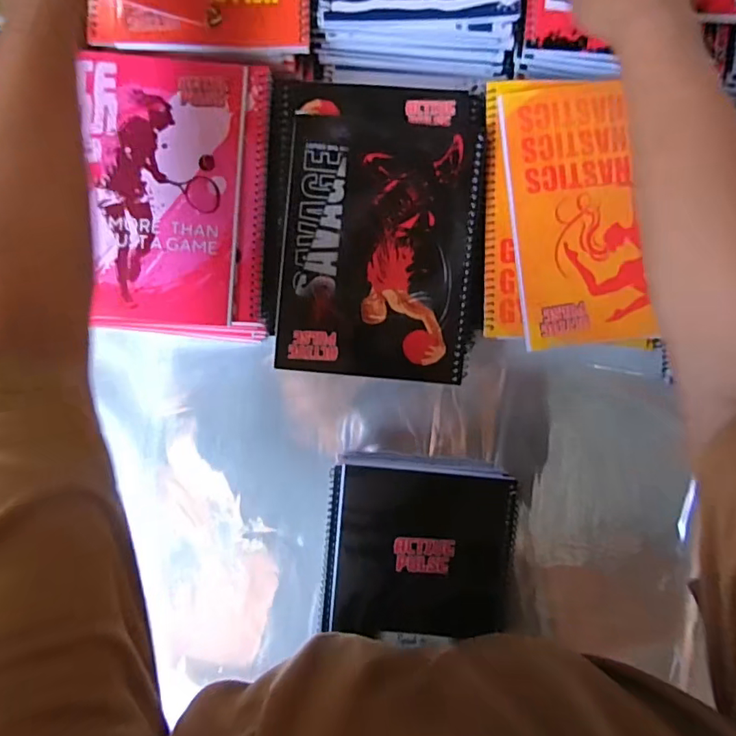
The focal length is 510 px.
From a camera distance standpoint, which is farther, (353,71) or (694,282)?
(353,71)

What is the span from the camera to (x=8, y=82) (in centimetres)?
26.3

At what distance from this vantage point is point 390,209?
0.394 m

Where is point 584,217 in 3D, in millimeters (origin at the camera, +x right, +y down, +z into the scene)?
(167, -116, 396)

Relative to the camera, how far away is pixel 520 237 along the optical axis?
1.297 ft

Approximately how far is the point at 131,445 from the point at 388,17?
415 millimetres

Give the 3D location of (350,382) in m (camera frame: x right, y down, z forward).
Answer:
(-0.016, 0.013, 0.469)

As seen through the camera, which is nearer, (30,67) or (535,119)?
(30,67)

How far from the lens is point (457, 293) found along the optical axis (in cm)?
39.7

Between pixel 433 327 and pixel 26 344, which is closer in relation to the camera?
pixel 26 344

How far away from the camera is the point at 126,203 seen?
15.45 inches

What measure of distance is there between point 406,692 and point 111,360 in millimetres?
355

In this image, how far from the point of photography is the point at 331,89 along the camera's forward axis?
0.394 metres

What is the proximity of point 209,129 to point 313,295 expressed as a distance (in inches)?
5.85

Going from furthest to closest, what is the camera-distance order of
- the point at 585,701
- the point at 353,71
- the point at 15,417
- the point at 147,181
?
the point at 353,71, the point at 147,181, the point at 585,701, the point at 15,417

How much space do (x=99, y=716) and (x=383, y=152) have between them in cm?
37.1

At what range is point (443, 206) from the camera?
0.395m

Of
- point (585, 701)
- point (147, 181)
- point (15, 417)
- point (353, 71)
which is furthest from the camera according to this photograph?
point (353, 71)

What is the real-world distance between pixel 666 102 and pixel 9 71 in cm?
34.6

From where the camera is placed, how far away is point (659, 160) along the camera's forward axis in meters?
0.284

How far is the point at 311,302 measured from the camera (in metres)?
0.396

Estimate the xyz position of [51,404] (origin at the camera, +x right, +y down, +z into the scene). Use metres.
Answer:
(-0.149, 0.017, 0.241)

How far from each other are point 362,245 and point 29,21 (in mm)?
231
